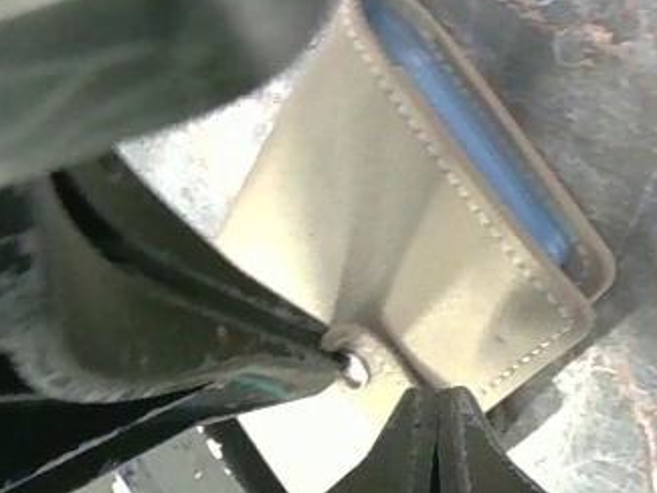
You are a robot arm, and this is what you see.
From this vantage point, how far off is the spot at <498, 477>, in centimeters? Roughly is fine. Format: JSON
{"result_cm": 10}

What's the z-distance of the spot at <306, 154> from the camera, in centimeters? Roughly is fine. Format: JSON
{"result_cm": 18}

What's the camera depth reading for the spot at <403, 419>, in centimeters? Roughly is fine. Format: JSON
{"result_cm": 12}

